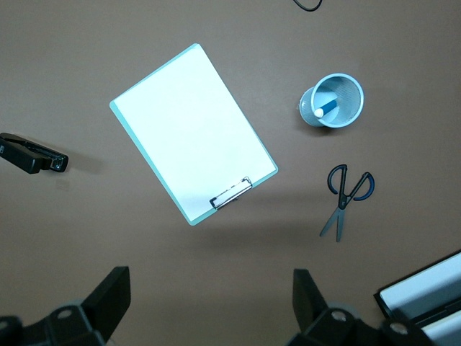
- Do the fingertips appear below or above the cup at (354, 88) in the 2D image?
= below
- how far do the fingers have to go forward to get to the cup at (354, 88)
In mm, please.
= 329
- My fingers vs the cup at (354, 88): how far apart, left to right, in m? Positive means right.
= 0.222
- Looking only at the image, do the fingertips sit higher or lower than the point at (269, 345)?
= higher
